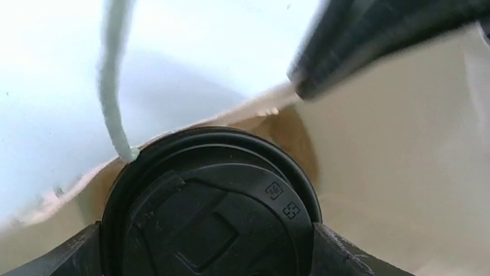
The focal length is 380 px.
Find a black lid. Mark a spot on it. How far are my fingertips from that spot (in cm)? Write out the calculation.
Where the fingertips would meet: at (205, 226), depth: about 14.9 cm
Black lid: at (211, 214), depth: about 12.3 cm
Forward = object depth - fingertip depth = 12.3 - 14.9 = -2.6 cm
Right of the fingertips: about 0.2 cm
Down from the fingertips: about -0.7 cm
Distance = sqrt(forward^2 + right^2 + down^2) = sqrt((-2.6)^2 + 0.2^2 + (-0.7)^2) = 2.7 cm
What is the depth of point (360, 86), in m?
0.310
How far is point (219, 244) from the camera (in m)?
0.126
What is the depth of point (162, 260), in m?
0.123
